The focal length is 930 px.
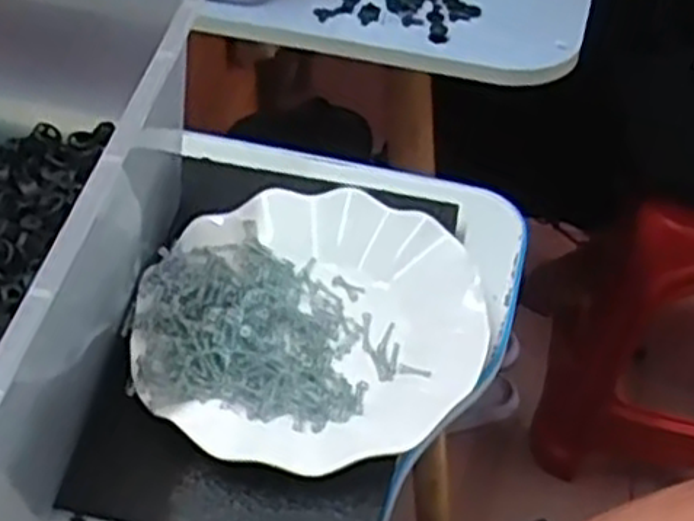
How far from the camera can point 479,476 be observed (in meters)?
1.19

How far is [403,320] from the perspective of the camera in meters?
0.51

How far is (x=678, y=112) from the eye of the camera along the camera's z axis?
0.81 metres

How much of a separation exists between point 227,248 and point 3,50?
0.856ft

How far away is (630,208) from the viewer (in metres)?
0.93

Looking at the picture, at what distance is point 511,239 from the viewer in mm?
592

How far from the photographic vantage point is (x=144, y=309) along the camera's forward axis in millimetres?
498

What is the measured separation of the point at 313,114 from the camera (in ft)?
4.74

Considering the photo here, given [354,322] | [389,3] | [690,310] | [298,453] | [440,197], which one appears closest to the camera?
[298,453]

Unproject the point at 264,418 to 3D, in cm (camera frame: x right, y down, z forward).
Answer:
(-4.1, 7.9, 46.8)

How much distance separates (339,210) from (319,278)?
0.155 feet

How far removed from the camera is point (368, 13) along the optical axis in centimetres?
64.4

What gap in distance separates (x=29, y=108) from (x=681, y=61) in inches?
20.95

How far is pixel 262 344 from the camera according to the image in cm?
48.7

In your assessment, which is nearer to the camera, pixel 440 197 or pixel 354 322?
pixel 354 322

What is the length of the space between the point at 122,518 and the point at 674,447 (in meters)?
0.80

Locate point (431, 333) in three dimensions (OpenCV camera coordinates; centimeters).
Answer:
(4.6, 4.0, 50.5)

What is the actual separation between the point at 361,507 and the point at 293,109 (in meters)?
1.06

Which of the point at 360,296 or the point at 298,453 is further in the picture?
the point at 360,296

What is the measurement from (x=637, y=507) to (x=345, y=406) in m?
0.15

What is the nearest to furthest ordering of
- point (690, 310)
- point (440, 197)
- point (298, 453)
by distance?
point (298, 453) < point (440, 197) < point (690, 310)

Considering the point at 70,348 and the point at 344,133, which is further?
the point at 344,133

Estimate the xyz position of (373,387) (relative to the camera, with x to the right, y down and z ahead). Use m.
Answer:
(0.014, 0.067, 0.487)
